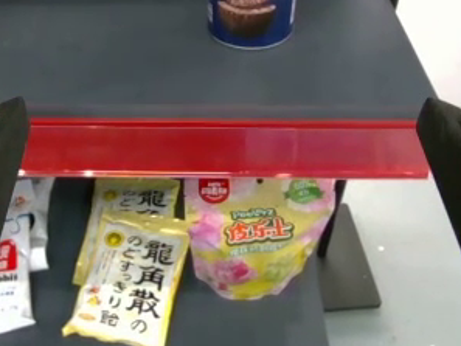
will need to grip the pale yellow packet near (123, 311), how wide is it
Somewhere near 12.3 cm.
How far off is the pale yellow packet near (123, 311) from whoever took this picture?
It's about 67.2 cm away.
How long do you think the pale yellow packet near (123, 311) is?
Around 19.0 cm long.
